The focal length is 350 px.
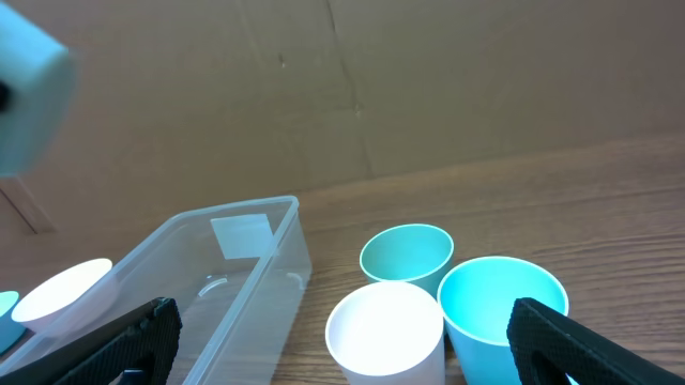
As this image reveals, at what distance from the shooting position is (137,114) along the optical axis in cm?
67.0

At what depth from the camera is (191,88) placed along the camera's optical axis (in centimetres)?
62.5

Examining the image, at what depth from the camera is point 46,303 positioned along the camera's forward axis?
0.48 metres

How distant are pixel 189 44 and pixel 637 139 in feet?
2.40

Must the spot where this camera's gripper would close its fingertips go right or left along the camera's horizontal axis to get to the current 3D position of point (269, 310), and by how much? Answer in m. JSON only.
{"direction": "left", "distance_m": 0.063}

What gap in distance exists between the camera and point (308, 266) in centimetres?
42.8

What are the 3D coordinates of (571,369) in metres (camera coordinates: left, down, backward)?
(-0.048, 0.037, -0.070)

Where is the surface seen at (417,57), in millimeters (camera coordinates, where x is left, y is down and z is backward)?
(-122, -207, -536)

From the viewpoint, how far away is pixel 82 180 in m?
0.77

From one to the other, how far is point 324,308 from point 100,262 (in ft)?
1.27

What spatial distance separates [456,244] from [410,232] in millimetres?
120

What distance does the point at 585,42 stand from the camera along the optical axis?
488 millimetres

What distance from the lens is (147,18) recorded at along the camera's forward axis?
58.3cm

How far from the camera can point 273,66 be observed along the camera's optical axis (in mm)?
582

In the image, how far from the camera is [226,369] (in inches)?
9.52

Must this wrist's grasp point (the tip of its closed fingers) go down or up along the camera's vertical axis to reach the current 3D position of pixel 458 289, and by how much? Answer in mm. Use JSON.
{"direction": "down", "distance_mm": 38}

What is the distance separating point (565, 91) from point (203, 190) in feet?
2.21

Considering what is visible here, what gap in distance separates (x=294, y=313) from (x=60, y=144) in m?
0.70

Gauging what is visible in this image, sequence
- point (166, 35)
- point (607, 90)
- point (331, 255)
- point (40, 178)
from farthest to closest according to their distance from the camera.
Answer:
point (40, 178) → point (166, 35) → point (607, 90) → point (331, 255)

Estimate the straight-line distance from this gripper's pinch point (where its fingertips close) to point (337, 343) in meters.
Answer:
0.14

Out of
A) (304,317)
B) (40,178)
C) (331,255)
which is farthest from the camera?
(40,178)

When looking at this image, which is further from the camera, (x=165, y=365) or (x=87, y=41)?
(x=87, y=41)

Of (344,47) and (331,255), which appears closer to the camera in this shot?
(331,255)

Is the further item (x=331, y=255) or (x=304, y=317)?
(x=331, y=255)

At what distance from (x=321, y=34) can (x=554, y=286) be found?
0.48 metres

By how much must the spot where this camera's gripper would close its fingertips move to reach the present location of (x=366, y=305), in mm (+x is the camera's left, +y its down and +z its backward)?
(-20, 47, -153)

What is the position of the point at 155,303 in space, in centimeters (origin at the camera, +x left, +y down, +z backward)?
(4.7, 2.8, -8.7)
